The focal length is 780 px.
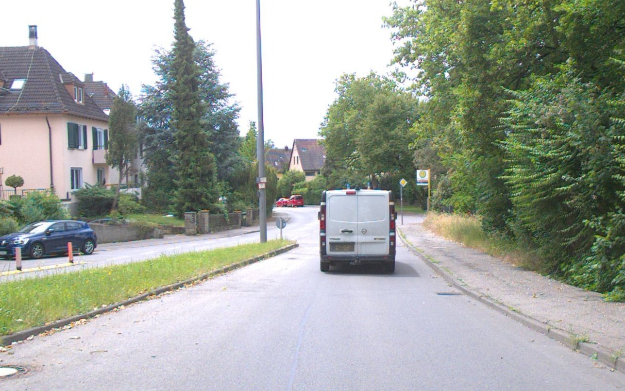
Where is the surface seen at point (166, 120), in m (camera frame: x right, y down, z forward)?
(-11.98, -5.85, 65.54)

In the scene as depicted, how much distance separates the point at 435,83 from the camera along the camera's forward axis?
2584 centimetres

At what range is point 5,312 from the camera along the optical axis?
9.26 meters

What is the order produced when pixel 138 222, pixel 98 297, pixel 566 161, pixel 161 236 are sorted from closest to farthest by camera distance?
1. pixel 98 297
2. pixel 566 161
3. pixel 161 236
4. pixel 138 222

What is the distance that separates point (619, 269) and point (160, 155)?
5502cm

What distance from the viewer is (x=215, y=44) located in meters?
67.3

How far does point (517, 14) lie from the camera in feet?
52.3

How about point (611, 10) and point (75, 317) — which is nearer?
point (75, 317)

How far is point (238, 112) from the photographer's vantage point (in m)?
66.3

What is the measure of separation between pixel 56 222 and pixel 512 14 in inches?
905

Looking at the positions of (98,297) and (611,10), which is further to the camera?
(611,10)

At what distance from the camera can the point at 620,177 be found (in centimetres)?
1249

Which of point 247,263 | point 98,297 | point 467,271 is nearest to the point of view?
point 98,297

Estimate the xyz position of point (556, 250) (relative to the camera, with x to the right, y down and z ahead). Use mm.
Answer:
(5372, 1156, 16927)

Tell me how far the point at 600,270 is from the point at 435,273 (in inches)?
240

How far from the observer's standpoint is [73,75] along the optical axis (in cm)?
5641

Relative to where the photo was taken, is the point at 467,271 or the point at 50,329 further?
the point at 467,271

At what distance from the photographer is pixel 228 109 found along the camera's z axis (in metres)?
65.5

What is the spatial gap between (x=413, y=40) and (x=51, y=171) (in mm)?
31305

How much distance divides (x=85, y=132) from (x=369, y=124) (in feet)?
101

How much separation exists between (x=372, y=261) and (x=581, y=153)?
5.66 meters

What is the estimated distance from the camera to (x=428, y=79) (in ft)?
101

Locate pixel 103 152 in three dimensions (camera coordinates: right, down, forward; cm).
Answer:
(-1490, -294, 5719)
